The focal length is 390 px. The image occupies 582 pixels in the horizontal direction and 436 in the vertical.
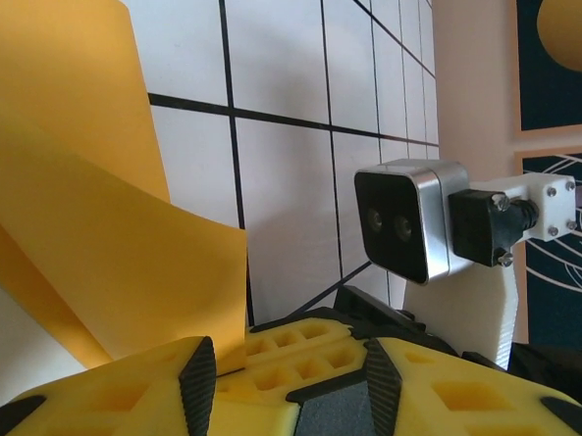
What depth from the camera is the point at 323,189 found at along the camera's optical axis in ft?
0.768

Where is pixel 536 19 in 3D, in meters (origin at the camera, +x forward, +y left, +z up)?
(0.578, -0.368, 0.299)

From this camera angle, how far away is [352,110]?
0.279 meters

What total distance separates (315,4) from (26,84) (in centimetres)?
18.8

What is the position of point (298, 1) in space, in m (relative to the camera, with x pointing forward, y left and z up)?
(0.212, -0.004, 0.120)

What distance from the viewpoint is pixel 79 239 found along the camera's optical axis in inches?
3.66

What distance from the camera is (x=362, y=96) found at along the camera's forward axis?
0.298 m

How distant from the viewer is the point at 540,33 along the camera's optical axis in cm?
57.8

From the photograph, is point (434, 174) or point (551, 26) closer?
point (434, 174)

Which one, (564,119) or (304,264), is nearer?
(304,264)

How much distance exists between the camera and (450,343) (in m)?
0.156

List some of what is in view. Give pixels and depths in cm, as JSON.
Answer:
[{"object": "paper", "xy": [82, 202], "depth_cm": 9.1}]

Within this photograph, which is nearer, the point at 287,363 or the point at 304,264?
the point at 287,363

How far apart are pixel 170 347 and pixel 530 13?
71.3 cm

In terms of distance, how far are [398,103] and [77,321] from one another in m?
0.361

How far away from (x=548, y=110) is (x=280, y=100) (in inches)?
22.22

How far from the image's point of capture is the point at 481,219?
0.122 metres

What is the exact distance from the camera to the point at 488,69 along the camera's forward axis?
610 millimetres
